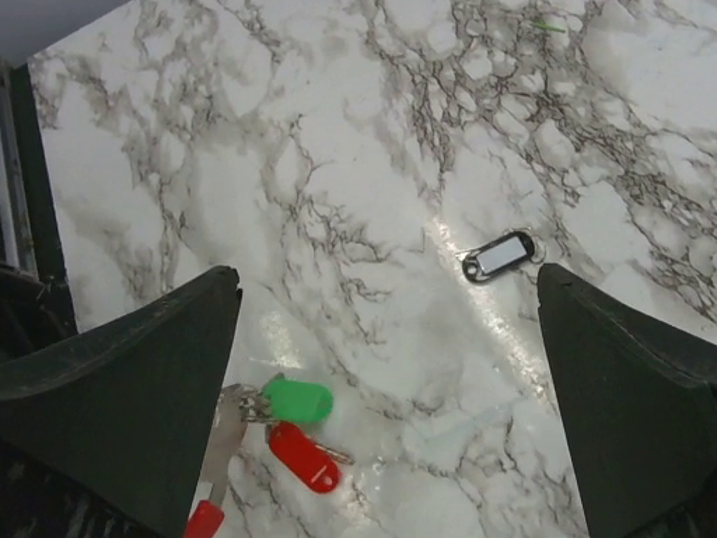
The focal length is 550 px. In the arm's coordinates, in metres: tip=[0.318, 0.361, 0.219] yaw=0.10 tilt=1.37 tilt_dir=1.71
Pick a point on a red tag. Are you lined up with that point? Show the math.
Red tag: pixel (298, 454)
Spot straight below the gripper: (465, 398)
Gap right in the picture ≈ -0.097 m
Gap up in the picture ≈ -0.029 m
Picture right, in the arm's axes = (cos(yaw), sin(yaw)) = (cos(0.10), sin(0.10)) = (0.995, 0.100)
Picture up, in the arm's axes = (-sin(yaw), cos(yaw)) = (-0.100, 0.995)
Move = gap right × picture right + gap up × picture up = -0.097 × (0.995, 0.100) + (-0.029) × (-0.100, 0.995) = (-0.094, -0.039) m
Target = tip + move = (0.318, 0.361) + (-0.094, -0.039) = (0.224, 0.322) m
Distance to move = √((-0.094)² + (-0.039)²) = 0.102 m
Lined up (within 0.02 m)? 0.102 ≥ 0.02, so no
